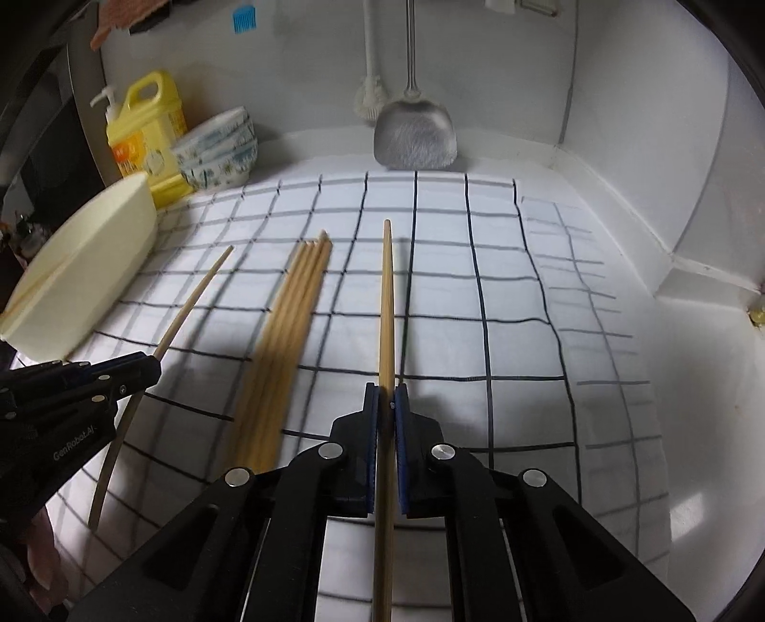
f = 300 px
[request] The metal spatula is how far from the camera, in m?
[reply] 0.27 m
